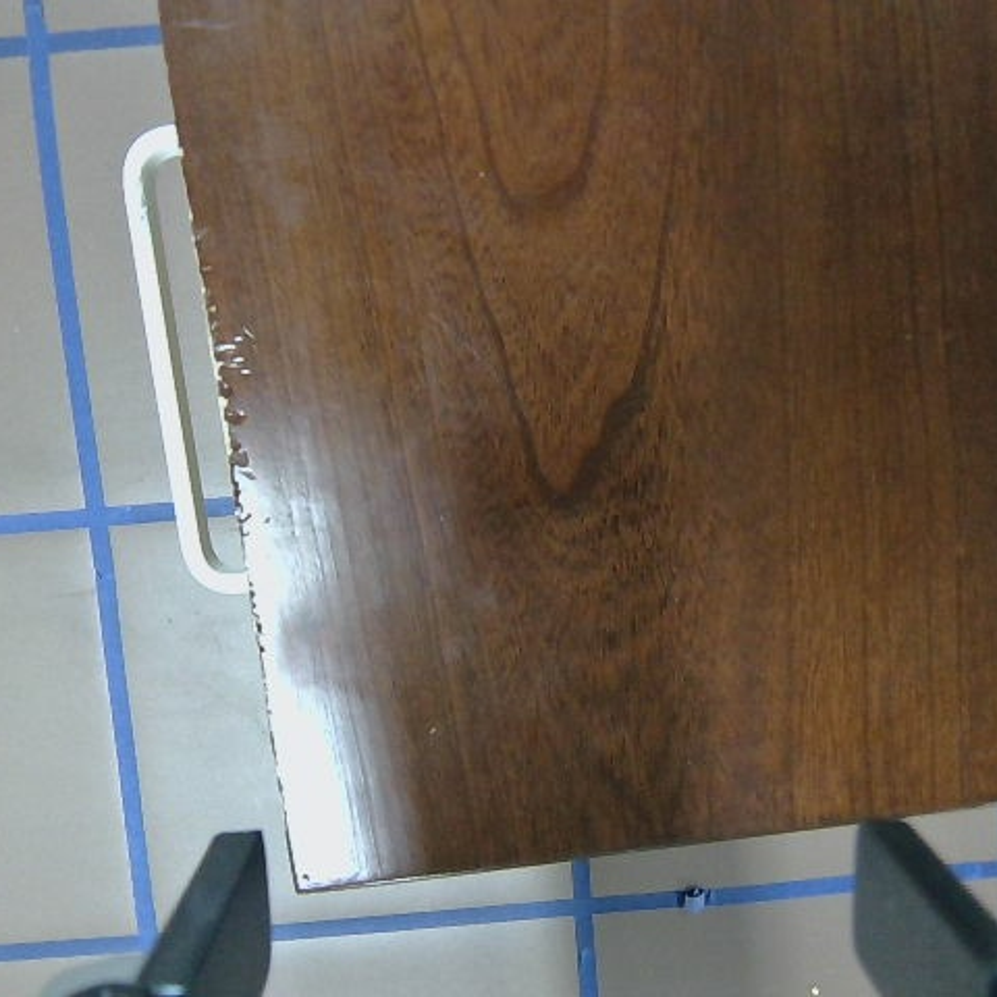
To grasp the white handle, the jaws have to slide left.
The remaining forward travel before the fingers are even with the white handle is 20 centimetres.
